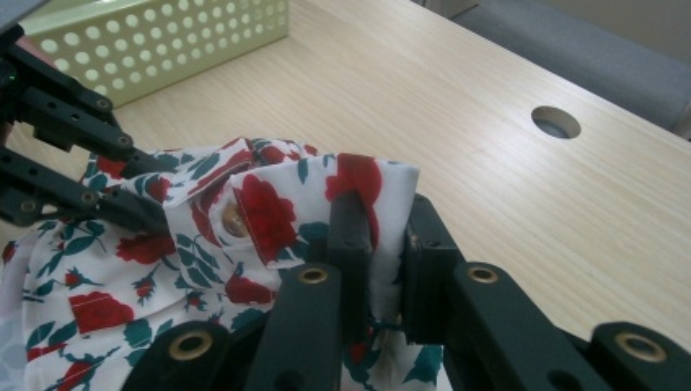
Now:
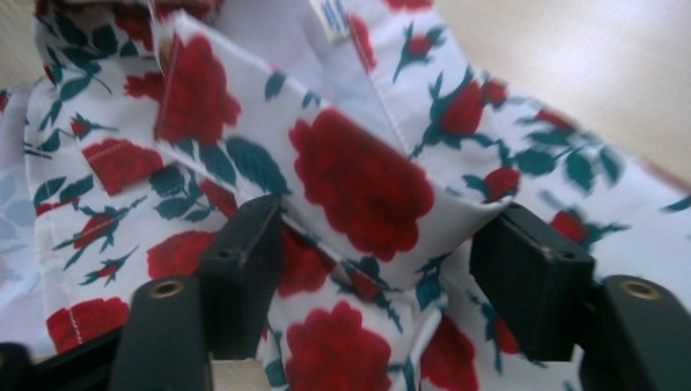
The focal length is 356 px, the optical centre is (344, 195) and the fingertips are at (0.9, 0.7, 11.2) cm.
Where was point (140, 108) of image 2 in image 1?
[126, 268]
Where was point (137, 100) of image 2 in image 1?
[125, 261]
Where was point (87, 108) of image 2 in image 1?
[84, 263]
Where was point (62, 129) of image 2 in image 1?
[57, 280]
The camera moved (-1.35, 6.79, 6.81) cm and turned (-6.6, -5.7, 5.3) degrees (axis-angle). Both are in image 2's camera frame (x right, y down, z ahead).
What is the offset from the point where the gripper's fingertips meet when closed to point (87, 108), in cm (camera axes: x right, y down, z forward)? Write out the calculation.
In image 1: (84, 263)
Lens distortion: small
Without the rotation = (84, 263) rotated by (6.6, 5.7, -5.3) degrees = (144, 239)
Disparity in y = 239 - 108 = 131 px
Pixels from centre = 239 - 195 = 44 px
Depth = (focal length · move down - pixels from centre · move ahead) / disparity = (356 · 6.79 - 44 · 6.81) / 131 = (2417.24 - 299.64) / 131 = 2117.6 / 131 = 16.2 cm
Right of the camera ≈ -11.9 cm
Down from the camera ≈ -4.0 cm
Offset = (right, down, depth) - fingertips = (-11.9, -4.0, 16.2) - (0.9, 0.7, 11.2) = (-12.8, -4.7, 5.0) cm
If I closed now, would that point be between the fingertips? no
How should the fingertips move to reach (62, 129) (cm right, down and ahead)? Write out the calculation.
In image 1: (57, 280)
Lens distortion: small
Without the rotation = (57, 280) rotated by (6.6, 5.7, -5.3) degrees = (123, 255)
Disparity in y = 255 - 129 = 126 px
Pixels from centre = 255 - 195 = 60 px
Depth = (focal length · move down - pixels from centre · move ahead) / disparity = (356 · 6.79 - 60 · 6.81) / 126 = (2417.24 - 408.6) / 126 = 2008.64 / 126 = 15.9 cm
Right of the camera = (x - centre x) · depth / focal length = (62 - 344) · 15.9 / 356 = -12.6 cm
Down from the camera = (y - centre y) · depth / focal length = (129 - 195) · 15.9 / 356 = -2.9 cm
Offset = (right, down, depth) - fingertips = (-12.6, -2.9, 15.9) - (0.9, 0.7, 11.2) = (-13.5, -3.6, 4.7) cm
If I closed now, would that point be between the fingertips? no
